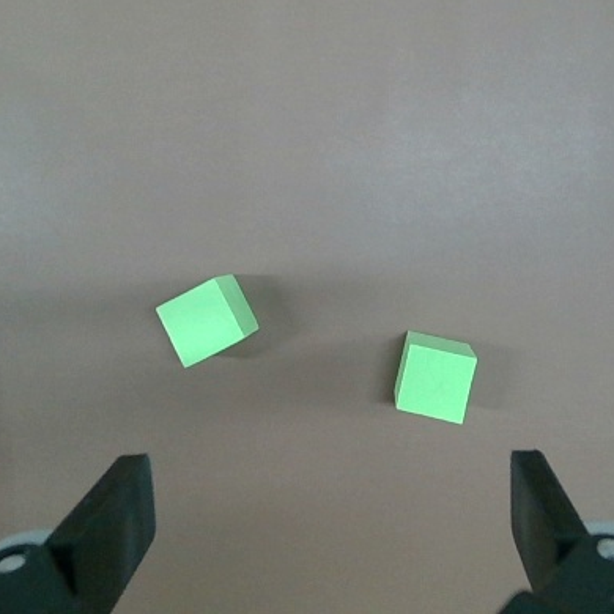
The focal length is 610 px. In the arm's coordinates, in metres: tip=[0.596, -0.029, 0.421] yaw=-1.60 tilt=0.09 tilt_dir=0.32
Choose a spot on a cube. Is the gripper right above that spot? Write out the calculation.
Cube: at (438, 366)
Going straight down, the gripper lands at: (373, 289)
Gap right in the image ≈ 0.058 m
Gap up in the image ≈ -0.062 m
Image right, in the arm's axes = (cos(yaw), sin(yaw)) = (cos(-1.60), sin(-1.60)) = (-0.029, -1.000)
Image up, in the arm's axes = (-sin(yaw), cos(yaw)) = (1.000, -0.029)
Move = gap right · image right + gap up · image up = 0.058 · (-0.029, -1.000) + (-0.062) · (1.000, -0.029) = (-0.064, -0.056) m
Target = tip + move = (0.596, -0.029) + (-0.064, -0.056) = (0.532, -0.085) m
Distance to move = √((-0.064)² + (-0.056)²) = 0.085 m
Lined up (within 0.02 m)? 0.085 ≥ 0.02, so no
